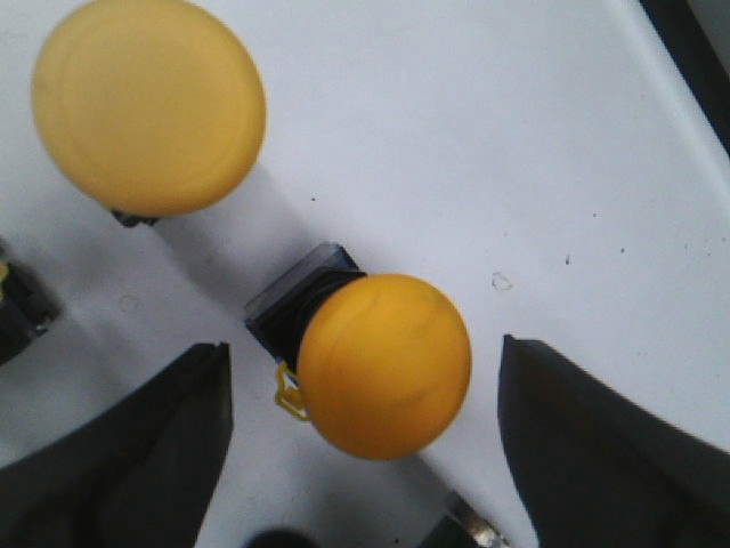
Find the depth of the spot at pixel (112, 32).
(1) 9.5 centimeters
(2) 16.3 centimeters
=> 1
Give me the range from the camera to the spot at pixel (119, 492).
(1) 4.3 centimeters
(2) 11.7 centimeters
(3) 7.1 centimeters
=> 3
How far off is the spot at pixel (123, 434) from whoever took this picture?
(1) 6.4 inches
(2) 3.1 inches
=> 2
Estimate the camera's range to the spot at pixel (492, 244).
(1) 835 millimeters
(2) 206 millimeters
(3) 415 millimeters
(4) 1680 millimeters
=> 2
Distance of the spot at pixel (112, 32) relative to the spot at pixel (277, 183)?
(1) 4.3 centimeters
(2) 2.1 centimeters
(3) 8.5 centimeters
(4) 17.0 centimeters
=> 3
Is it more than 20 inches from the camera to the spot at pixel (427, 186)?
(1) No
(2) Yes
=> 1
